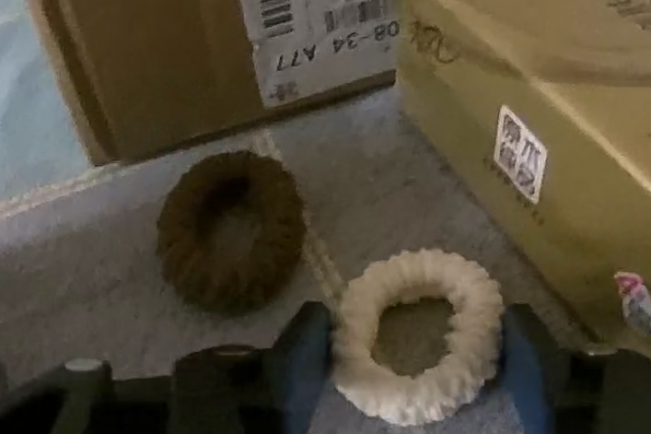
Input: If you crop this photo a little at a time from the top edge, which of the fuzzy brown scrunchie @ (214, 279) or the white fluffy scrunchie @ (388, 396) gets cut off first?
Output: The fuzzy brown scrunchie
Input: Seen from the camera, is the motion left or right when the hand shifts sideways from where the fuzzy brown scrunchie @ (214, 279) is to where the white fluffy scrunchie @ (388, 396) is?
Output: Right
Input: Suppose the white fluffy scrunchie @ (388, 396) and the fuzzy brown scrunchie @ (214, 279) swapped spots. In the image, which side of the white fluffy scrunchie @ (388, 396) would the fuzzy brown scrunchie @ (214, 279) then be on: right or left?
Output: Right
